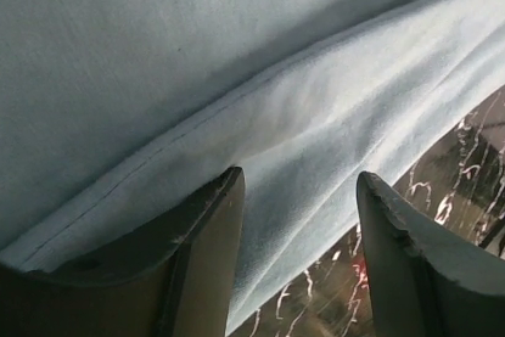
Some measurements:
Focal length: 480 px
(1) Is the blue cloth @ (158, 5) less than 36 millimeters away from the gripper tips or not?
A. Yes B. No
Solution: B
